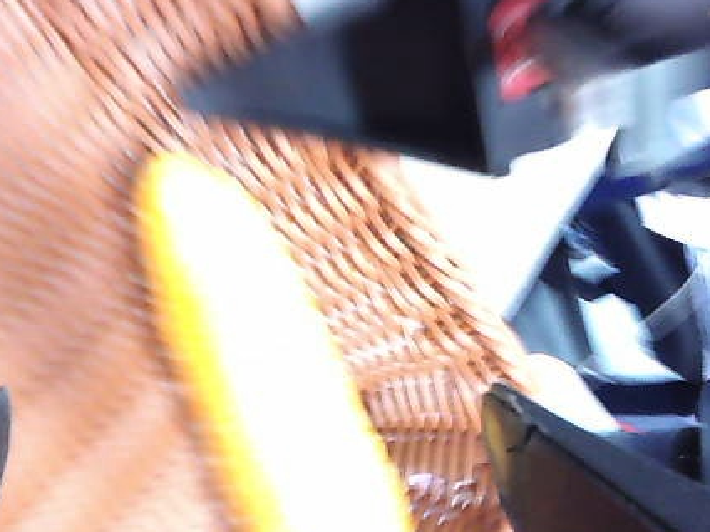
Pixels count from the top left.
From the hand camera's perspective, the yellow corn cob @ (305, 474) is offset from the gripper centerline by 3.2 in down.
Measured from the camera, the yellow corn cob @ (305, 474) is 9.8 in away.
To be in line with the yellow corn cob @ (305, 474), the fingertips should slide 0.7 in to the right.
